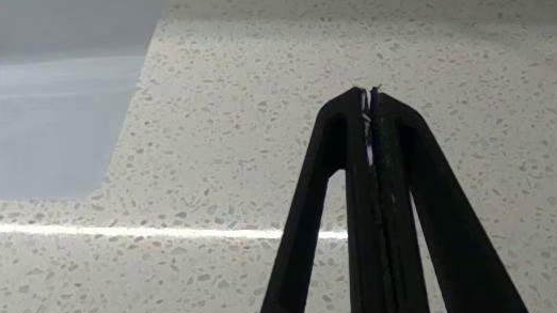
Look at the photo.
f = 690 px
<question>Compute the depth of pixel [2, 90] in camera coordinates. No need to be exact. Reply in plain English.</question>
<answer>In this image, the depth of pixel [2, 90] is roughly 548 mm.</answer>
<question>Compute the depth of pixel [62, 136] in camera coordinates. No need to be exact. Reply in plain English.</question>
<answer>The depth at pixel [62, 136] is 502 mm.</answer>
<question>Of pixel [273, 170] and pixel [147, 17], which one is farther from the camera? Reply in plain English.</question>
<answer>For pixel [147, 17] versus pixel [273, 170], the deeper object is pixel [147, 17].</answer>
